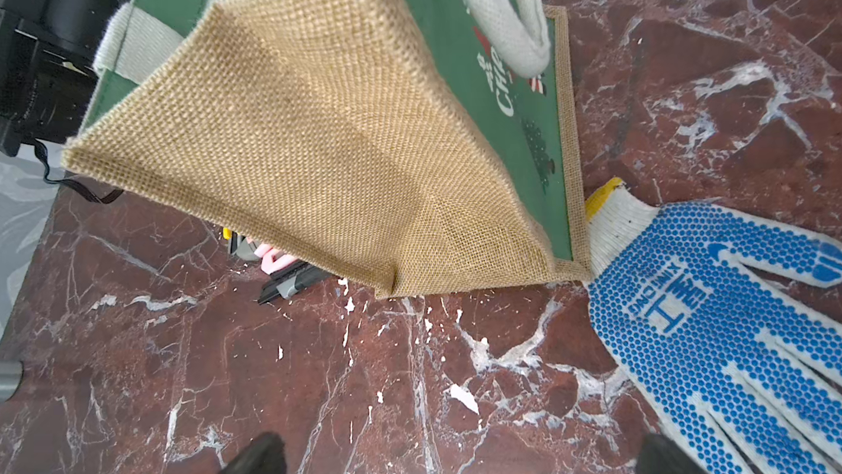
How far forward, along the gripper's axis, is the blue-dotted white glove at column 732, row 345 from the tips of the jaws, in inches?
5.2 inches

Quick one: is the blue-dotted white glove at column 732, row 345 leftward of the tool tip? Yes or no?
no

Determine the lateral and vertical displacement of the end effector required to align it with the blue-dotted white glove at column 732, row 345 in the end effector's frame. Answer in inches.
right 6.8 inches, down 3.5 inches

